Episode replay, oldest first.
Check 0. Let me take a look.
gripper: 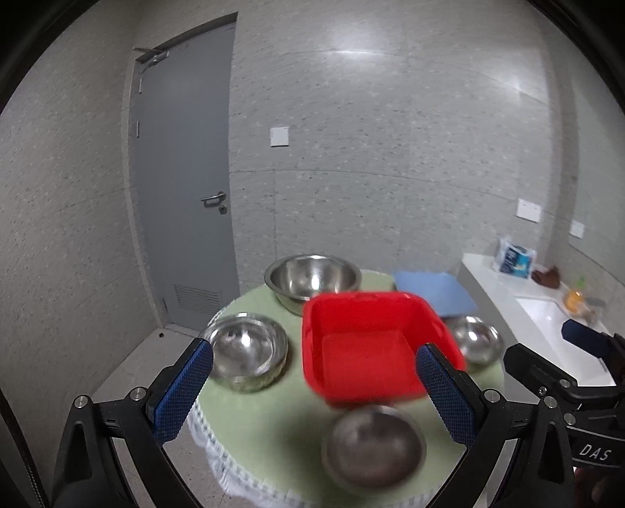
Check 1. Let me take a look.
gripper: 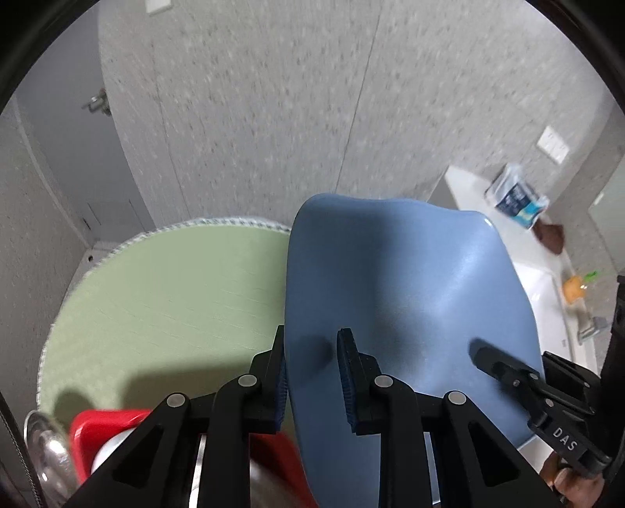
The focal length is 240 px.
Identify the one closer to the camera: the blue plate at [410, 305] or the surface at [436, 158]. The blue plate at [410, 305]
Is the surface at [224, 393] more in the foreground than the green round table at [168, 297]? Yep
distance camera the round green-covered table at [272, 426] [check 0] 33.5 centimeters
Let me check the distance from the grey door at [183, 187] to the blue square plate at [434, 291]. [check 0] 141.8 centimeters
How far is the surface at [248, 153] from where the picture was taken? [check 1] 76.6 centimeters
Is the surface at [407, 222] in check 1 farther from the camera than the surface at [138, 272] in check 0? Nope
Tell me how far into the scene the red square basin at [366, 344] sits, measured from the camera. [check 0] 52.0 centimeters
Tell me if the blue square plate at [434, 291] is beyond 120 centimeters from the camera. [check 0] Nope
